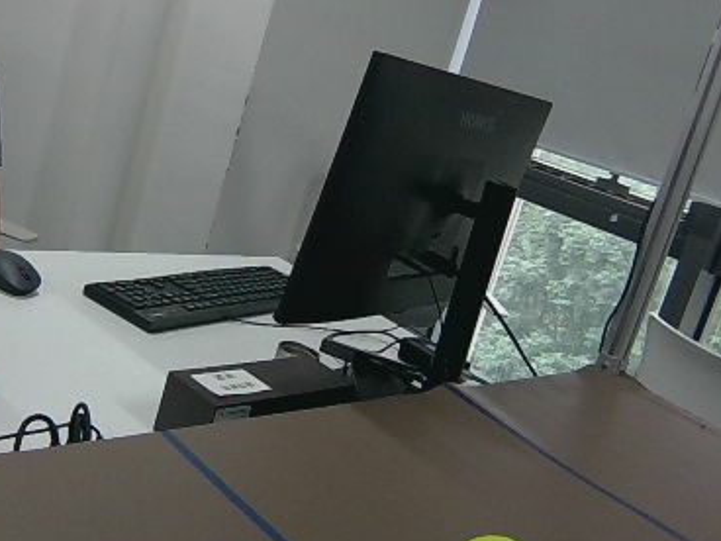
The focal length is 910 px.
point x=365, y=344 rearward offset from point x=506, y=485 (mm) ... 506
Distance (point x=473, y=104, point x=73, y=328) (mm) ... 580
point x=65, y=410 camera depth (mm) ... 946
